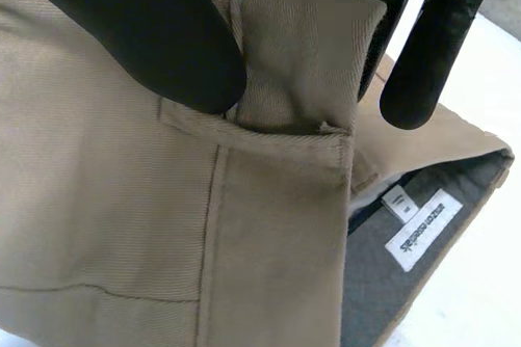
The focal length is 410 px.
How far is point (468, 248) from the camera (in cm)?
24.1
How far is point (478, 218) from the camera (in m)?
0.265
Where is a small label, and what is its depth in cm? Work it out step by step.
Pixel: (413, 239)
Opposite edges: (413, 218), (434, 238)
Size in pixels = √((434 - 413)² + (238 - 218)²) = 29 px
Physical size ≈ 1.6 cm
Distance = focal length × physical size / size in pixels = 410 × 1.6 / 29 = 22.6 cm
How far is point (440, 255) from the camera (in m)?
0.225
